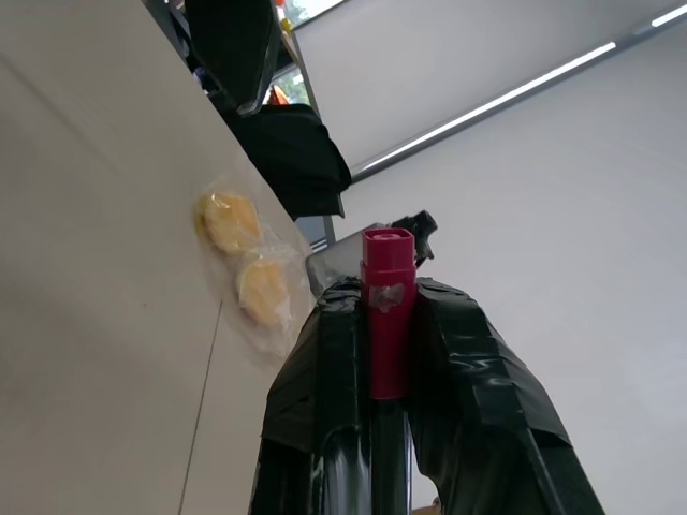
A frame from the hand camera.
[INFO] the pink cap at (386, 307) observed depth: 8.0 centimetres
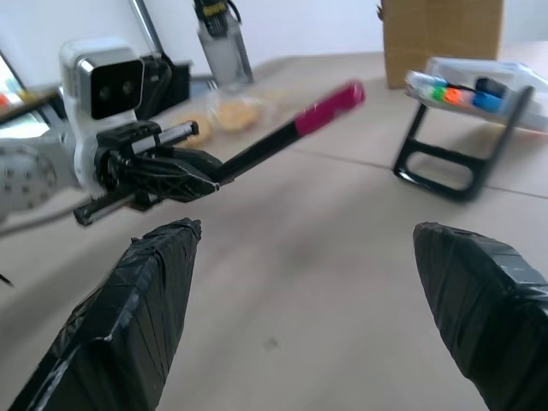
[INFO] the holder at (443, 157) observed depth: 26.1 centimetres
